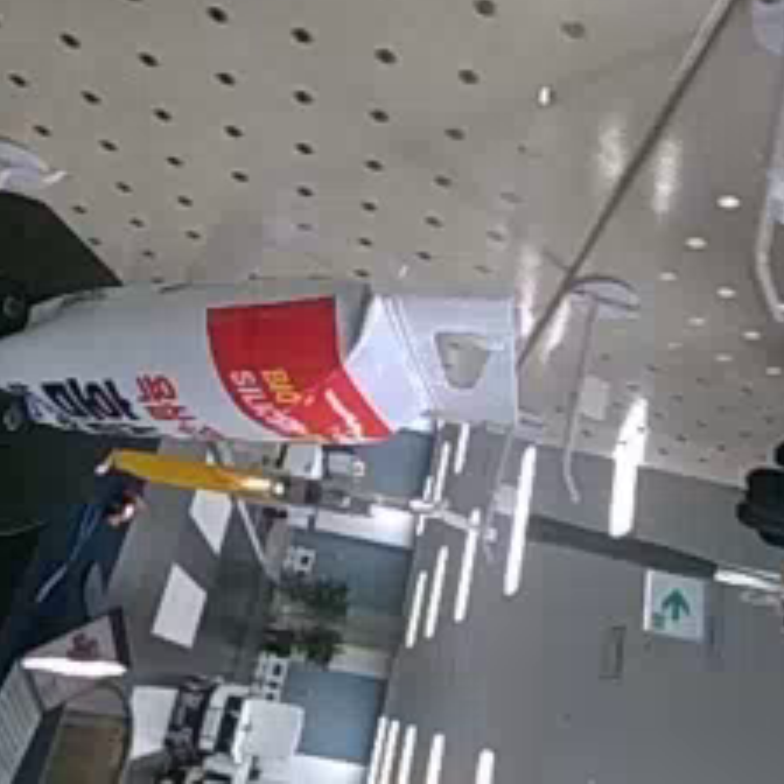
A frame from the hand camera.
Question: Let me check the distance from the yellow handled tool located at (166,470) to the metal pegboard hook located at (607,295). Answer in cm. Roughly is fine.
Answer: 29 centimeters

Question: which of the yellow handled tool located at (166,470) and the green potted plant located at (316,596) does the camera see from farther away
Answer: The green potted plant

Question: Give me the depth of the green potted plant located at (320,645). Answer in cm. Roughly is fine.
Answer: 581 centimeters

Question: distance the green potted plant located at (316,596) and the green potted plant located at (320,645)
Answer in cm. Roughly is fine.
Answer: 37 centimeters

